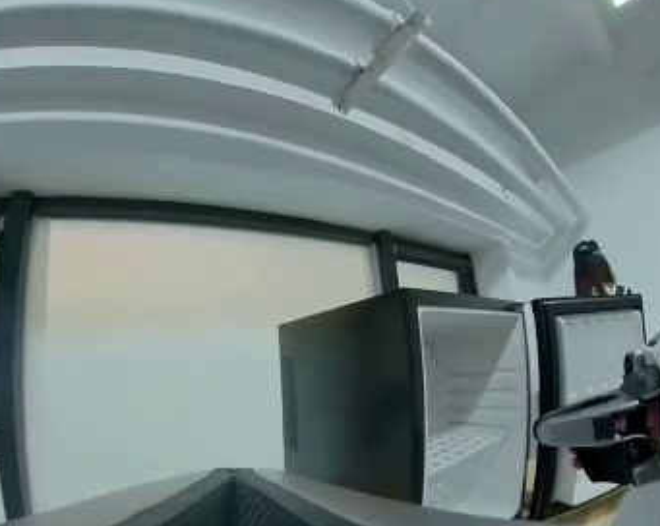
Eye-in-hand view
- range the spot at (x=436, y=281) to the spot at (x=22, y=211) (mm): 2124
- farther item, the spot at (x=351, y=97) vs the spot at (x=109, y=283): spot at (x=351, y=97)
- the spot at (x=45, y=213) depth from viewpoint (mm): 745
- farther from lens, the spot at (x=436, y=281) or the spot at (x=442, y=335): spot at (x=436, y=281)
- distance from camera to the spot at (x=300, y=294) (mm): 1286
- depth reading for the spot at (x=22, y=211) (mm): 653
